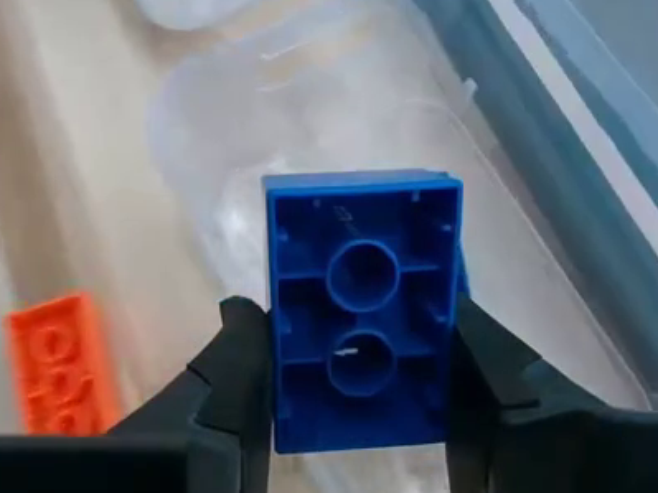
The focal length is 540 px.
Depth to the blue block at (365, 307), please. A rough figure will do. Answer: About 0.08 metres.
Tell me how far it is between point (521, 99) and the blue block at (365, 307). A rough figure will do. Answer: About 0.18 metres.
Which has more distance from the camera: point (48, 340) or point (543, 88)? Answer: Point (543, 88).
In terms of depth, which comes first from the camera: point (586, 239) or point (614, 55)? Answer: Point (586, 239).
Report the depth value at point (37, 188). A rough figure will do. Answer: About 0.23 metres.
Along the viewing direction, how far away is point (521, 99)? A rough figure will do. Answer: About 0.23 metres.
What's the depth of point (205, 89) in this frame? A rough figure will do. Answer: About 0.25 metres.
